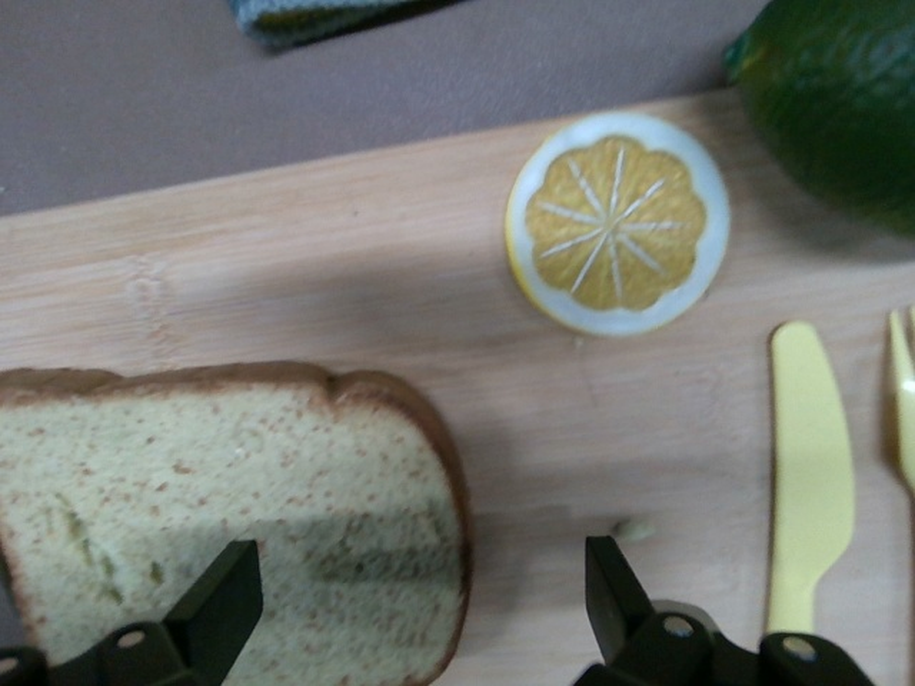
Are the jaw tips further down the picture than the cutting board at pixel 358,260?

Yes.

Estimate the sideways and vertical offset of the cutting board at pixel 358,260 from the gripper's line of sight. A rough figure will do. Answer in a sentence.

For the TCP to aim directly at the cutting board, the required in-plane correction is 2 centimetres left and 8 centimetres up.

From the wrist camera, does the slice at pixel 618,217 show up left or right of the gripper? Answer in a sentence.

To reach the slice at pixel 618,217, the hand has to go right.

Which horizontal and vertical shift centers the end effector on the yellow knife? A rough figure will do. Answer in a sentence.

Lining up the fingers on the yellow knife means moving them 11 centimetres right and 2 centimetres up.

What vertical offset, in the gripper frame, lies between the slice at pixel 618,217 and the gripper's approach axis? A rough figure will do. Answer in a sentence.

The gripper's vertical error to the slice at pixel 618,217, expressed in its own frame, is 9 centimetres up.

